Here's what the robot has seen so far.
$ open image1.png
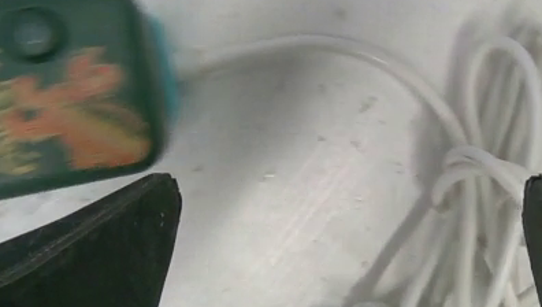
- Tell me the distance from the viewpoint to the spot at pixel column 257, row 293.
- Approx. 29.1 centimetres.
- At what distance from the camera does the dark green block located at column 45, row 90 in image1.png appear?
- Approx. 17.7 centimetres.
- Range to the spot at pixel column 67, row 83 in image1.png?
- Approx. 17.7 centimetres.
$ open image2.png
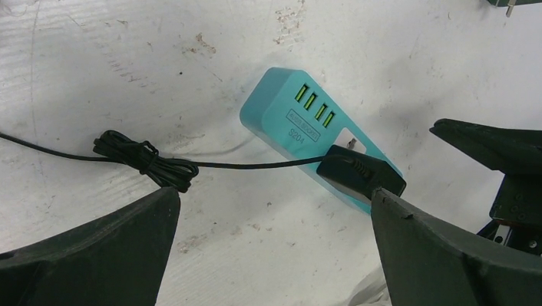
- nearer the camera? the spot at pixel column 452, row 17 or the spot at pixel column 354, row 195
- The spot at pixel column 354, row 195.
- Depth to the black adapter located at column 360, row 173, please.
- Approx. 20.6 centimetres.
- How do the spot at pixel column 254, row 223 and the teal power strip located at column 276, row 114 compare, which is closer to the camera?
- The teal power strip located at column 276, row 114.
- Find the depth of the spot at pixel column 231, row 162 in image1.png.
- Approx. 27.9 centimetres.
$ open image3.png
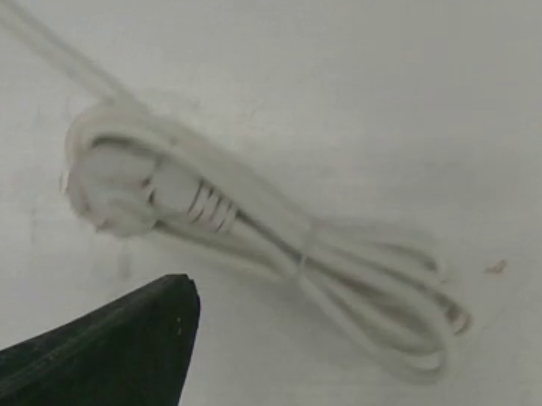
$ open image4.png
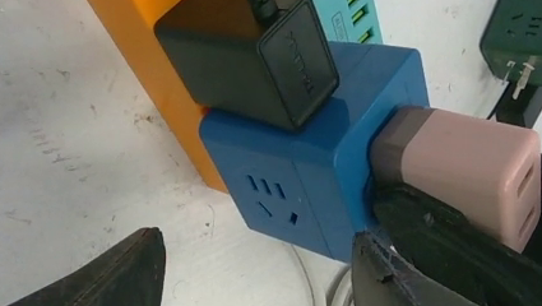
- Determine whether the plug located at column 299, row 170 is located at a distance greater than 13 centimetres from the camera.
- Yes.
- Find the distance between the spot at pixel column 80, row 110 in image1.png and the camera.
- Approx. 17.8 centimetres.
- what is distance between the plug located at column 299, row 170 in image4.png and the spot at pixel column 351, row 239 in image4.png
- Approx. 3.2 centimetres.
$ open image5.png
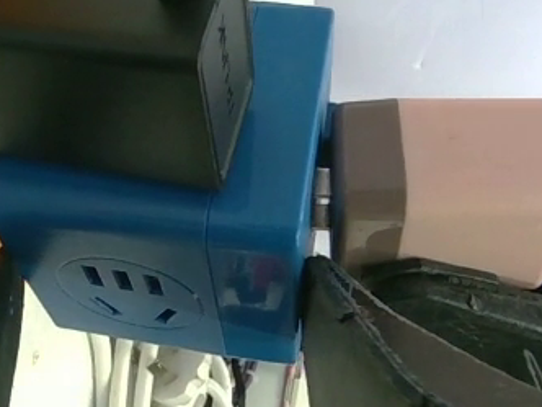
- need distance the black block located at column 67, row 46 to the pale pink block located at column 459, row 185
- Approx. 7.6 centimetres.
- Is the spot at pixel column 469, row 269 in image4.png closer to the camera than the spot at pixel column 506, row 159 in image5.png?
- No.
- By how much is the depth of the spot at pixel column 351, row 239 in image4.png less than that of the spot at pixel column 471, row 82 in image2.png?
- 18.4 centimetres.
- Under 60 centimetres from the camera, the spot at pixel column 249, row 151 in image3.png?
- Yes.
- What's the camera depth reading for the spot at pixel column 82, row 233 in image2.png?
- Approx. 9.4 centimetres.
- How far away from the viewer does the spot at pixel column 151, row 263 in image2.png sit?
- Approx. 12.1 centimetres.
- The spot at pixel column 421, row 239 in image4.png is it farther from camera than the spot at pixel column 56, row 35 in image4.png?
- No.
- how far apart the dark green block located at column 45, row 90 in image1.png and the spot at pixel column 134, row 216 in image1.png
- Approx. 6.7 centimetres.
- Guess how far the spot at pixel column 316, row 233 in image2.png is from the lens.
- Approx. 30.0 centimetres.
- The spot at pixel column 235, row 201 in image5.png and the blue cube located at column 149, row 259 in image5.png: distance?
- Approx. 2.0 centimetres.
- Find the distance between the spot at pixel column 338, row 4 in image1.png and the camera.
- Approx. 27.2 centimetres.
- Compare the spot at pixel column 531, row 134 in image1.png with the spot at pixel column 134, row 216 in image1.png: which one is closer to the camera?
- The spot at pixel column 134, row 216 in image1.png.
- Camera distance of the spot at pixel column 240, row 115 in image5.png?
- Approx. 12.1 centimetres.
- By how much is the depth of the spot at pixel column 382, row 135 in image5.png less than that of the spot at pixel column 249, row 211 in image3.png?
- 13.2 centimetres.
